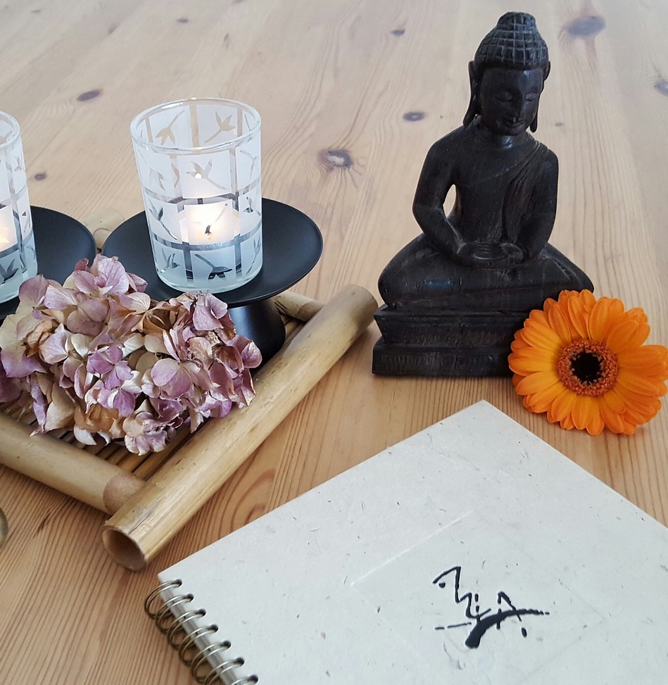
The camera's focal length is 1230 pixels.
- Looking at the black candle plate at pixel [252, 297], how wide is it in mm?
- Approx. 94 millimeters
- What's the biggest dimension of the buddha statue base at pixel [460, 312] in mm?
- Approx. 102 millimeters
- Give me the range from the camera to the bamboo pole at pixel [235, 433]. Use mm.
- Approx. 522 millimeters
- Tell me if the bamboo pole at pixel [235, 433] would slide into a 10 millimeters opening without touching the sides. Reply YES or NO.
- NO
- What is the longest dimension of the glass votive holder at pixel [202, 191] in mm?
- Approx. 85 millimeters
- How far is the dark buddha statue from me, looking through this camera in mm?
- Approx. 556 millimeters
